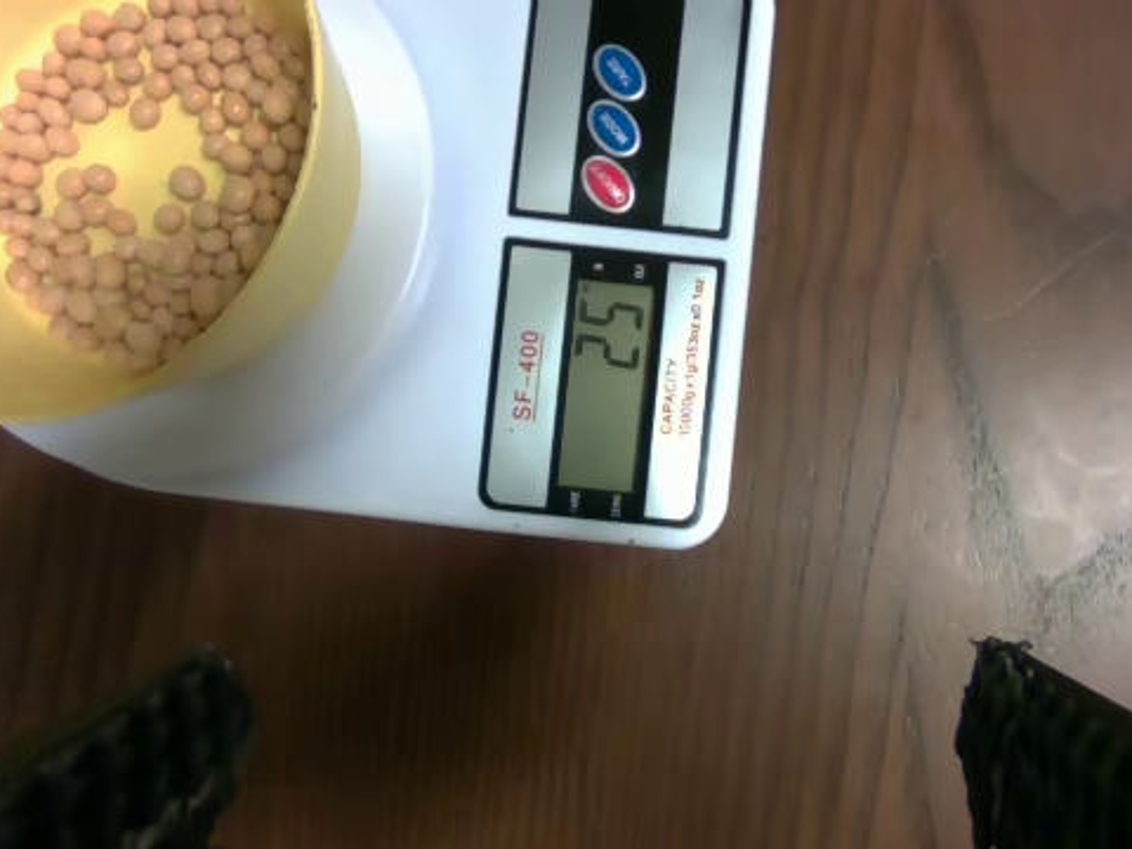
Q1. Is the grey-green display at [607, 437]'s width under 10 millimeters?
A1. no

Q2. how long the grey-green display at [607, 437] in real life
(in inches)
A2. around 2.1 inches

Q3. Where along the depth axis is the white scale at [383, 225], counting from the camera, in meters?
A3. around 0.185 meters

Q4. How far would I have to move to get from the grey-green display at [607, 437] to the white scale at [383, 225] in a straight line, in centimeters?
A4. around 7.5 centimeters

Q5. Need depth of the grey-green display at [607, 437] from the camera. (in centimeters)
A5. around 19.4 centimeters

